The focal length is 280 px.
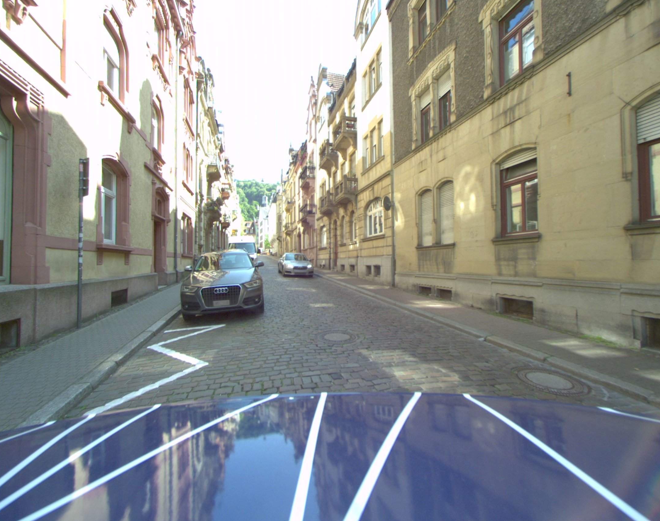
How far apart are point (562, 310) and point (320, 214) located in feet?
53.7

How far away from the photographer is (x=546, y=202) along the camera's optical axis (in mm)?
5420

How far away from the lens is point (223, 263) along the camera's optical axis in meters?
7.19

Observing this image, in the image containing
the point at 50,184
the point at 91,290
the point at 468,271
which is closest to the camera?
the point at 50,184

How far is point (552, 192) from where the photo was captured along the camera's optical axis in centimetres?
531

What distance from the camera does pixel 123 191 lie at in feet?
24.7

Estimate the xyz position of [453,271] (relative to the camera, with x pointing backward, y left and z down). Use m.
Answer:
(-7.99, -3.52, 0.31)

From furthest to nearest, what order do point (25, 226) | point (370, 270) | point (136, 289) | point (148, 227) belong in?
point (370, 270)
point (148, 227)
point (136, 289)
point (25, 226)

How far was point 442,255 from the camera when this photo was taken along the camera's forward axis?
27.7ft

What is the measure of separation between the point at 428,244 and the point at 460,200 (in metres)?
2.09

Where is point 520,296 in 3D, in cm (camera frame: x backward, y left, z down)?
(-595, -402, 76)

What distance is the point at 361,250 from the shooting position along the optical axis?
47.9ft

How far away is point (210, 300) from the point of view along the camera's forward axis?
5.69m

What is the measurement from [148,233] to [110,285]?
327cm

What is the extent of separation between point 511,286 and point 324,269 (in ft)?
52.0

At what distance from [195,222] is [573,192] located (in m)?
17.3

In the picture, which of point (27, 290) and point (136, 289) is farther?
point (136, 289)

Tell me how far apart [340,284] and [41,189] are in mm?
10286

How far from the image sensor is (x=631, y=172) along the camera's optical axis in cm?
426

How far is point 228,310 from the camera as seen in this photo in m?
5.70

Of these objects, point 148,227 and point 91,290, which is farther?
point 148,227

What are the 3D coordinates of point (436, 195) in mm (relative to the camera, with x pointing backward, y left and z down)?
(-8724, -3320, -2060)

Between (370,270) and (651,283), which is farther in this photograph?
(370,270)
